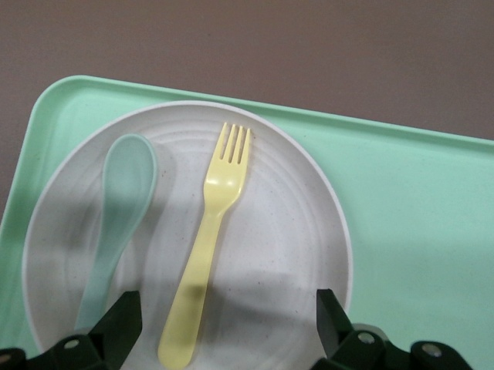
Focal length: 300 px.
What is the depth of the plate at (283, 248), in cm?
17.7
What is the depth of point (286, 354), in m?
0.177
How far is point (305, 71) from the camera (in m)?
0.212
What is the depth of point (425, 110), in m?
0.203
